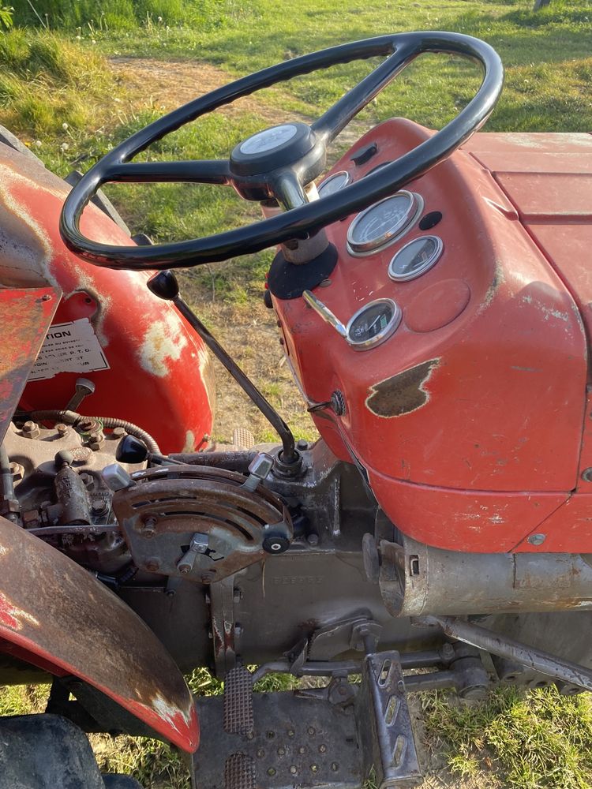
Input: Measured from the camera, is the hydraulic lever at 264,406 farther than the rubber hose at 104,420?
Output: No.
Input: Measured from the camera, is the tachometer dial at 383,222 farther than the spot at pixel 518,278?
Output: Yes.
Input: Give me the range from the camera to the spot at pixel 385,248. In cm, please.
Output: 115 cm.
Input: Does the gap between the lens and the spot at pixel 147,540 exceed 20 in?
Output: Yes.
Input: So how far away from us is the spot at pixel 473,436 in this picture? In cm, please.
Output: 102 cm.
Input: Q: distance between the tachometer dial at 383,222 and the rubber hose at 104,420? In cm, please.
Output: 53 cm.
